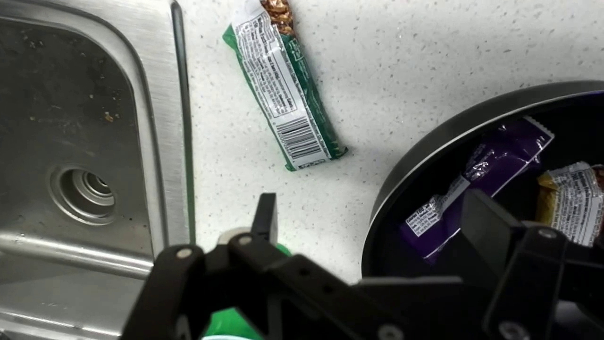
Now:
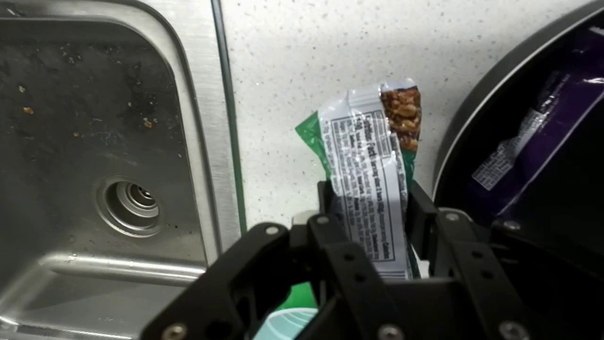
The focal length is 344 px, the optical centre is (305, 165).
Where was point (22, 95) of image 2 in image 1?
out of view
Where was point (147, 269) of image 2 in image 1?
[97, 257]
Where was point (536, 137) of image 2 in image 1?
[459, 200]
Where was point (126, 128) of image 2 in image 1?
[86, 119]
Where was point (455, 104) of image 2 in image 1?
[397, 154]
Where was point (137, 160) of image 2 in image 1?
[95, 151]
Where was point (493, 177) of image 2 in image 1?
[423, 226]
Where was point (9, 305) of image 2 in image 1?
out of view
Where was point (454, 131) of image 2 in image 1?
[387, 187]
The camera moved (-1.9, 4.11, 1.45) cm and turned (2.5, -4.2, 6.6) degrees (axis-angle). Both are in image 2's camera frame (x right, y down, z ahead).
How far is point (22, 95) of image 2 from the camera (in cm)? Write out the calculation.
In image 1: out of view, so can't triangulate
Depth by eye ≈ 46.3 cm
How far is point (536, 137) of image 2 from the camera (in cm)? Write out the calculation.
In image 1: (459, 200)
Lens distortion: small
Corrected for the turn = (459, 200) rotated by (-2.5, 4.2, -6.6) degrees = (495, 197)
Parallax in y = 197 − 137 = 60 px
Pixels from centre = 197 − 165 = 32 px
Depth = (focal length × move down − pixels from centre × move ahead) ÷ parallax = (344 × 4.11 − 32 × 1.45) ÷ 60 = (1413.84 − 46.4) ÷ 60 = 1367.44 ÷ 60 = 22.8 cm
